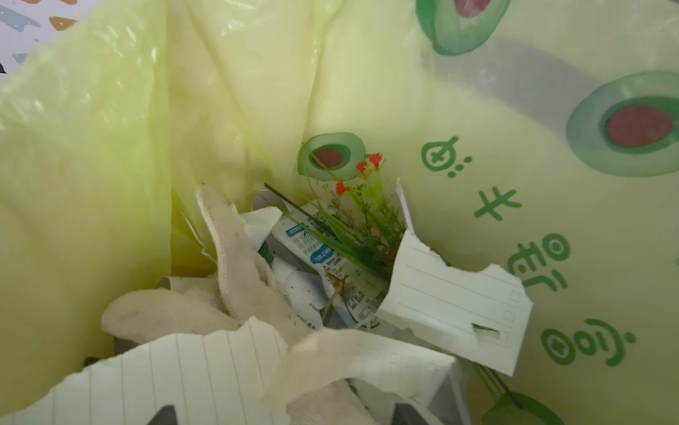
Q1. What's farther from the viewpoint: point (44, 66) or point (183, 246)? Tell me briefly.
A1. Point (183, 246) is deeper.

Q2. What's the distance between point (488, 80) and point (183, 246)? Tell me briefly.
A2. 6.3 inches or so.

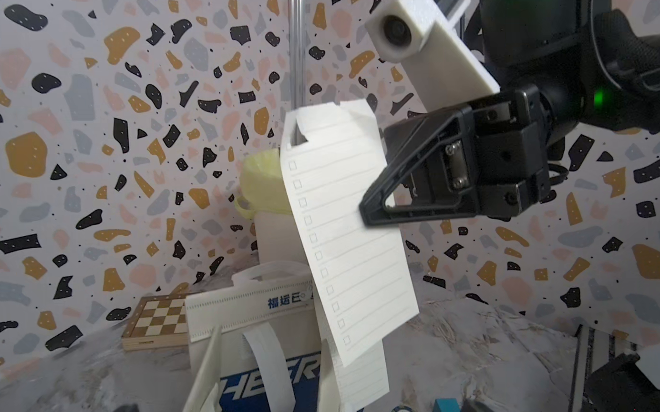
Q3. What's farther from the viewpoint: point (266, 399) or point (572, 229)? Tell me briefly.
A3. Point (572, 229) is deeper.

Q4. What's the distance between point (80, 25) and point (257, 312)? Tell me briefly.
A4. 21.2 inches or so.

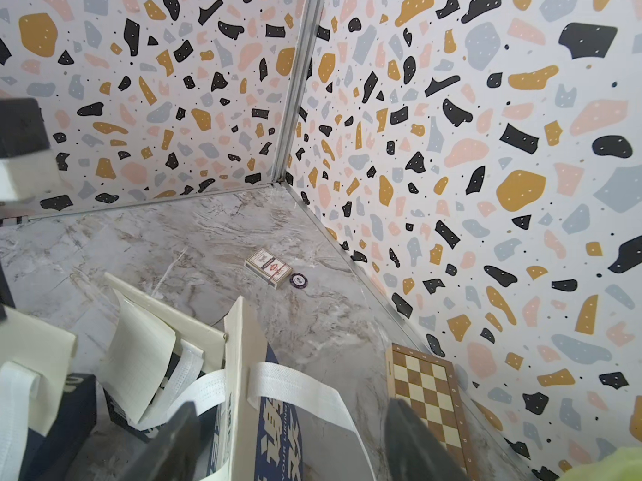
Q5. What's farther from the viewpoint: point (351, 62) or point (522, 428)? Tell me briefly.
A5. Point (351, 62) is deeper.

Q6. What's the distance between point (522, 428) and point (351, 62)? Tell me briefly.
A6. 28.8 inches or so.

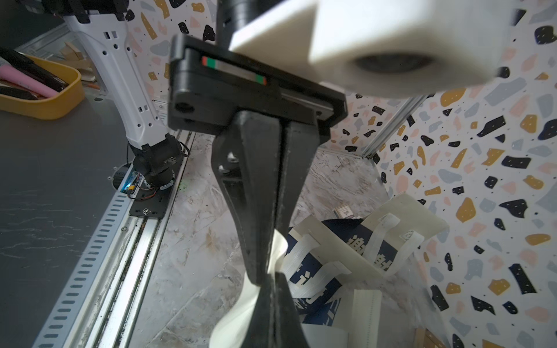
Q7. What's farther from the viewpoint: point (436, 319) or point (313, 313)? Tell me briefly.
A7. Point (436, 319) is deeper.

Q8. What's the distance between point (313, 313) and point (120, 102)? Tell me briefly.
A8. 18.9 inches or so.

